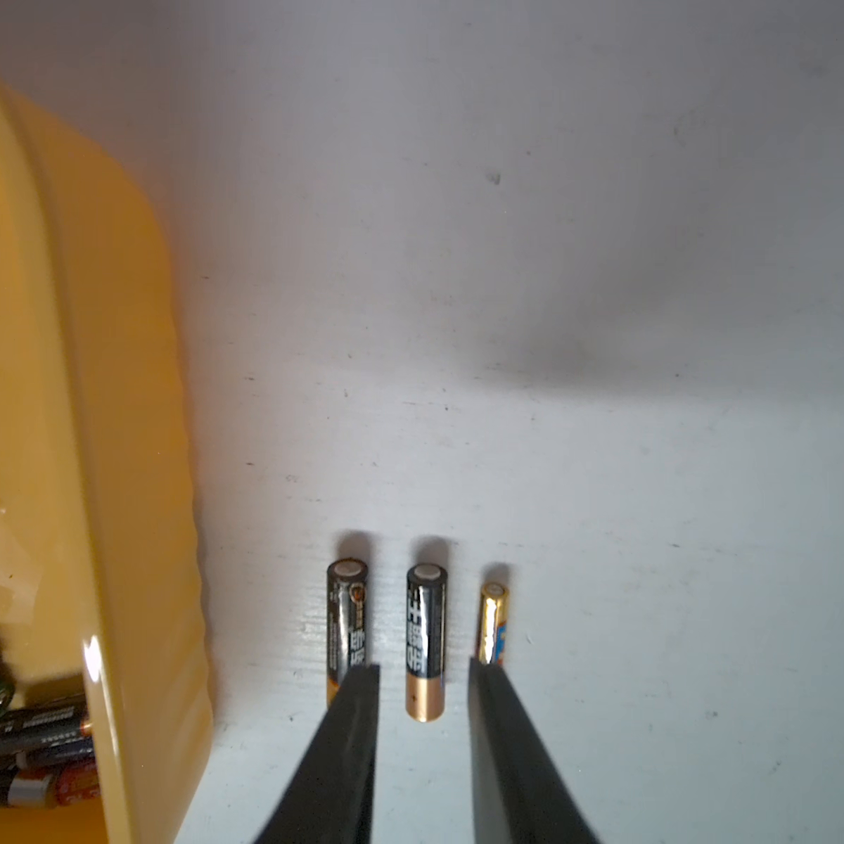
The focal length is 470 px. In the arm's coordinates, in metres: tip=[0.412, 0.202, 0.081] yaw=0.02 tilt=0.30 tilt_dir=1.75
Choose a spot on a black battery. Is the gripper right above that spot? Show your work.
Black battery: at (349, 572)
Going straight down, the gripper lands at: (426, 545)
Gap right in the image ≈ -0.025 m
Gap up in the image ≈ -0.005 m
Image right, in the arm's axes = (cos(yaw), sin(yaw)) = (cos(0.02), sin(0.02)) = (1.000, 0.020)
Image up, in the arm's axes = (-sin(yaw), cos(yaw)) = (-0.020, 1.000)
Move = gap right × image right + gap up × image up = -0.025 × (1.000, 0.020) + (-0.005) × (-0.020, 1.000) = (-0.025, -0.005) m
Target = tip + move = (0.412, 0.202) + (-0.025, -0.005) = (0.387, 0.197) m
Length of the move = √((-0.025)² + (-0.005)²) = 0.025 m
Lined up (within 0.02 m)? 0.025 ≥ 0.02, so no
